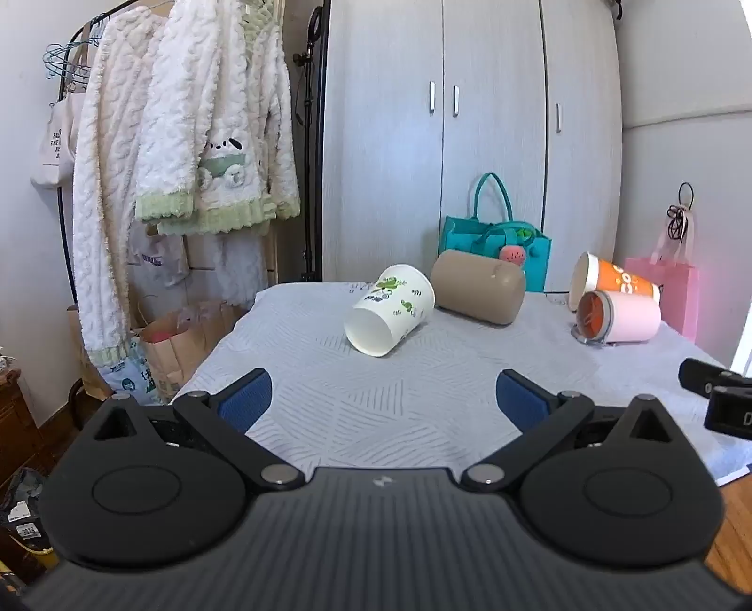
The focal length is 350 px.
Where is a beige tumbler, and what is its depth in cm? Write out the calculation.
Position in the image: (479, 287)
Edges: (431, 273), (522, 298)
Span in the image = √((522 - 431)² + (298 - 273)²) = 94 px
Actual span ≈ 11.2 cm
Distance = focal length × actual span / span in the image = 350 × 11.2 / 94 = 41.7 cm
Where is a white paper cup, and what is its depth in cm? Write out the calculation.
Position in the image: (403, 300)
Edges: (354, 346), (424, 276)
Span in the image = √((424 - 354)² + (346 - 276)²) = 99 px
Actual span ≈ 9.8 cm
Distance = focal length × actual span / span in the image = 350 × 9.8 / 99 = 34.6 cm
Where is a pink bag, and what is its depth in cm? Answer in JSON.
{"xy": [677, 278], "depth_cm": 69.3}
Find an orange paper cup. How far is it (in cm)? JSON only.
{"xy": [593, 274], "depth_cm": 41.3}
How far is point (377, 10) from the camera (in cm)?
77.7
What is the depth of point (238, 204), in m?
0.66
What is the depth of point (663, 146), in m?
0.78
